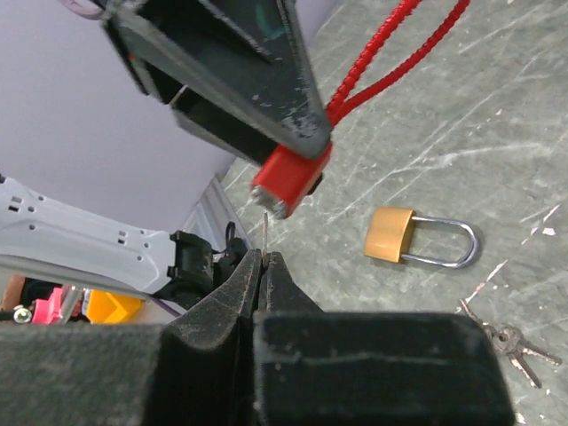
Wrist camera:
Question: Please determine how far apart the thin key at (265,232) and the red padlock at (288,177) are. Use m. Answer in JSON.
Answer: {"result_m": 0.445}

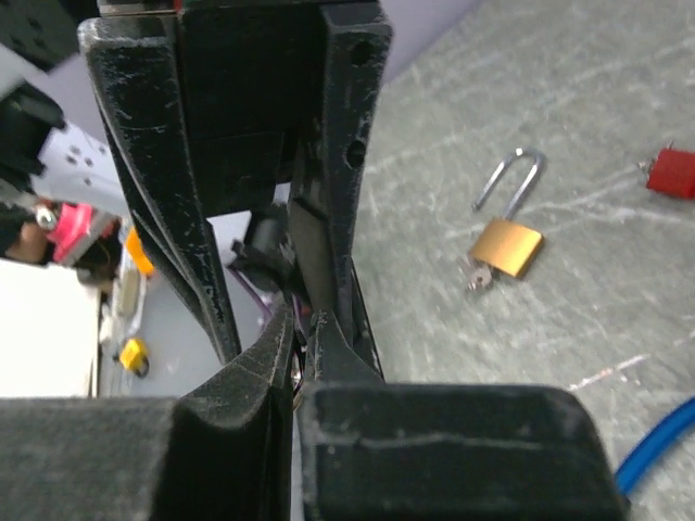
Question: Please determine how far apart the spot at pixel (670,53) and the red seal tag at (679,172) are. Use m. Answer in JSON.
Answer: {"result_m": 0.145}

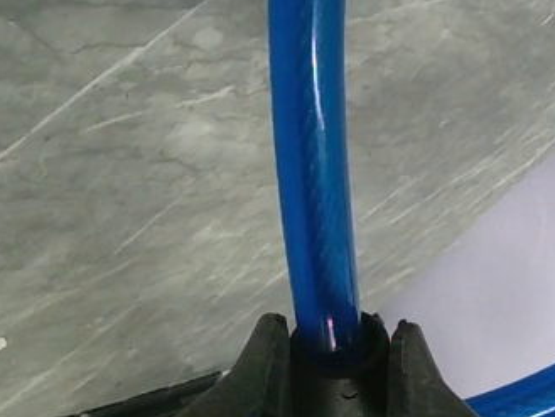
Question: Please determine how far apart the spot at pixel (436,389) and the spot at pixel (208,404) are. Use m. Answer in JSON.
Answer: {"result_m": 0.031}

